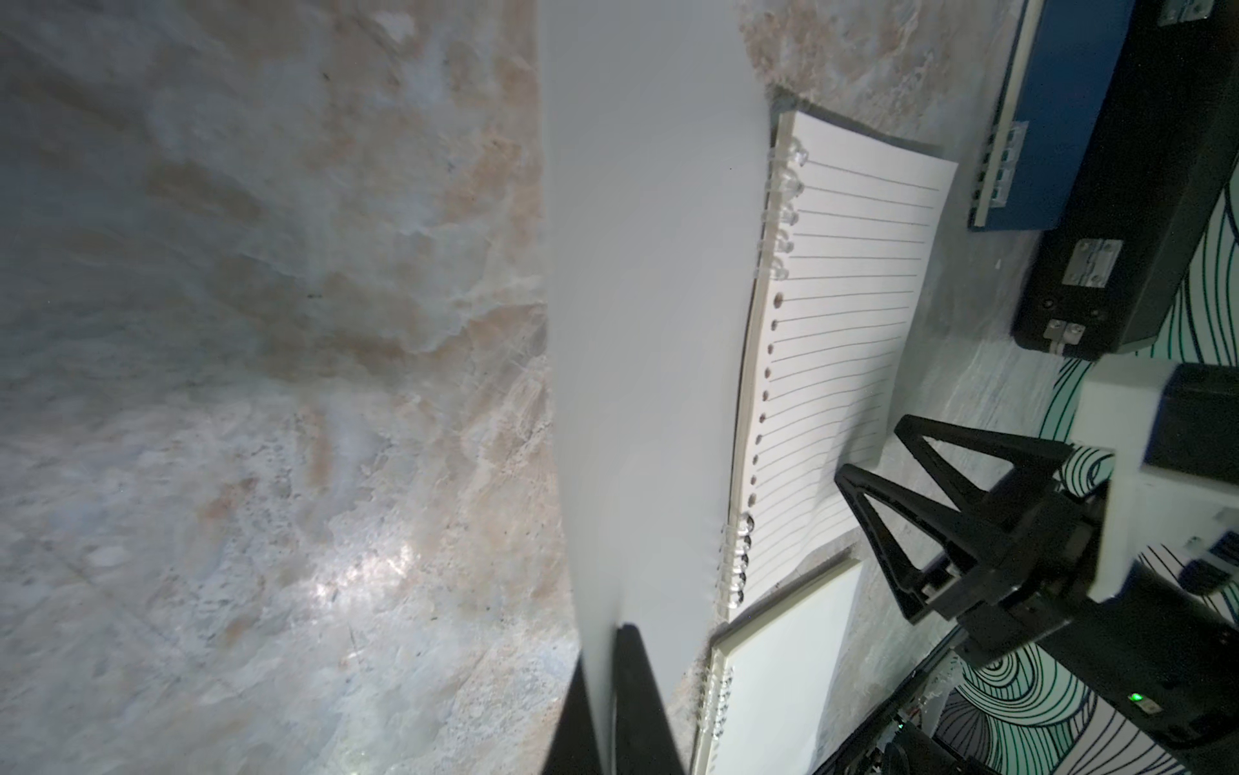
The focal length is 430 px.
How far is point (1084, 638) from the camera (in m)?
0.195
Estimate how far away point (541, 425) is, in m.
0.144
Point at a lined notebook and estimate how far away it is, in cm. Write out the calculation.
Location: (858, 195)
Endpoints: (747, 605), (868, 138)
Size in pixels = sqrt((868 - 747)^2 + (605 - 138)^2) = 482 px
Real size: about 23.2 cm
Distance from the camera = focal length * real size / size in pixels = 430 * 23.2 / 482 = 20.7 cm
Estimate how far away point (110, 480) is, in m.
0.092
